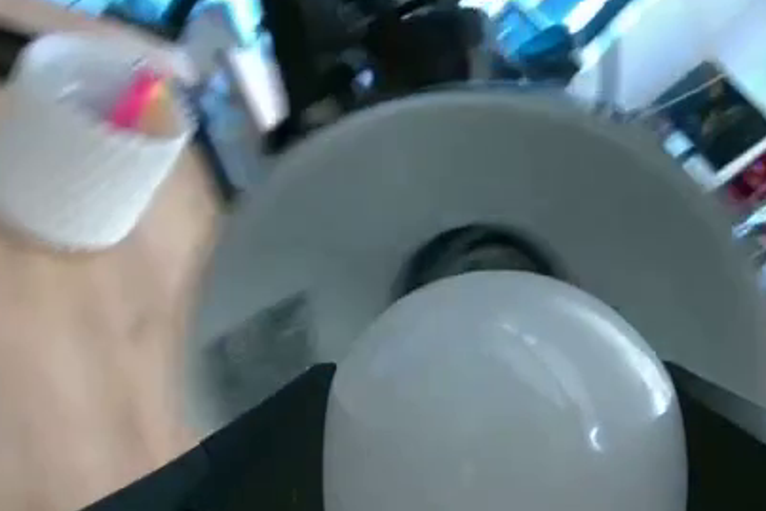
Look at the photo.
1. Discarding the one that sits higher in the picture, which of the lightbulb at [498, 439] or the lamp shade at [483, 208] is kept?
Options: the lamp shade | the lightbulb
the lightbulb
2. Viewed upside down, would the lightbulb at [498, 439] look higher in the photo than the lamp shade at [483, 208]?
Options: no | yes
yes
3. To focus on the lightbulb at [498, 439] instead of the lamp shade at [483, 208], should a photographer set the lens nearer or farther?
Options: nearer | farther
nearer
